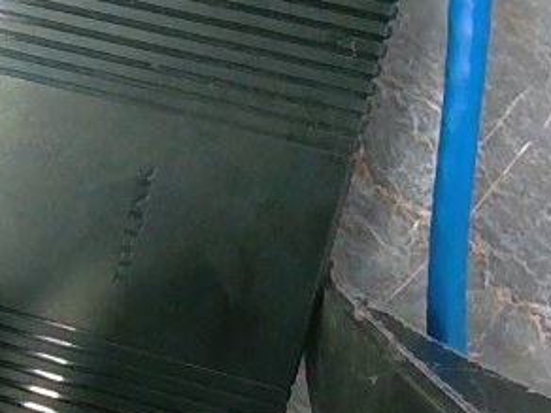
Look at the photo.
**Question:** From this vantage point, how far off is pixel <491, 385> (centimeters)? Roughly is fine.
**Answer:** 10 centimeters

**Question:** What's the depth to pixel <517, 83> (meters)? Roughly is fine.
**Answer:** 0.16 meters

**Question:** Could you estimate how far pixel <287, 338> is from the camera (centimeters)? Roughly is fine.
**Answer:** 13 centimeters

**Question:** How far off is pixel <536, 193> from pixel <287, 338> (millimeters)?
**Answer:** 57 millimeters

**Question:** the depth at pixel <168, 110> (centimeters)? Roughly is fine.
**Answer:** 13 centimeters

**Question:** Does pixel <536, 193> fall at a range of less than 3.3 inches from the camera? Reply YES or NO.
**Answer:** NO

